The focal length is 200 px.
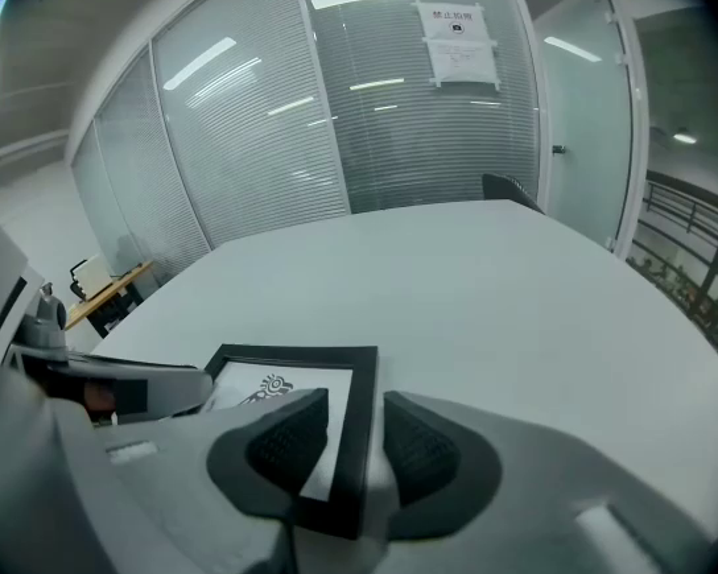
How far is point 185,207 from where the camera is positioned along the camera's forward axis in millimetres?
1178

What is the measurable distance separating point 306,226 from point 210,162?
1.083 m

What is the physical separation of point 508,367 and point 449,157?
43.99 inches

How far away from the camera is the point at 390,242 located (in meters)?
0.361

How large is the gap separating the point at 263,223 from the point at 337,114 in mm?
788

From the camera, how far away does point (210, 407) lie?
115 mm

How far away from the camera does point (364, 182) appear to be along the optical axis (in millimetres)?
1020

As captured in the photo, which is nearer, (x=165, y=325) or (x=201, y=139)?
(x=165, y=325)

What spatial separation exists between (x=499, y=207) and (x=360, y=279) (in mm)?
454

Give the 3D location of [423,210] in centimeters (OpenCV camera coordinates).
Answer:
(17.0, -20.4, 50.4)

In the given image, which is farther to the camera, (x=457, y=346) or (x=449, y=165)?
(x=449, y=165)

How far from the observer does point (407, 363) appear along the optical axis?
150 millimetres

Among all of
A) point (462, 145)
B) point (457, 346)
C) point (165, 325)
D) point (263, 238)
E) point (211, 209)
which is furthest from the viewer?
point (211, 209)

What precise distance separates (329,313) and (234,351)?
0.106 metres

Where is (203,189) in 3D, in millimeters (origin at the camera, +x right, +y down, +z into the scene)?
(-1061, -687, 1092)

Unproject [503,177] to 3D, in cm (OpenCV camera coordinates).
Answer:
(47.5, -36.2, 53.6)

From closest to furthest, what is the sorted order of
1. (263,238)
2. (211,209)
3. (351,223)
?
(351,223)
(263,238)
(211,209)

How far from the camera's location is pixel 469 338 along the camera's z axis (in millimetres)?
156

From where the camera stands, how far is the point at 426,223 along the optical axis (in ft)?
1.356

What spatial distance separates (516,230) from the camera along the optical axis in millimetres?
321

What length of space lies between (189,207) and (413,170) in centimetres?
156.5

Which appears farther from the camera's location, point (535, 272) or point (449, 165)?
point (449, 165)

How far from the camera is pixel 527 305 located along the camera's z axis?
0.560ft
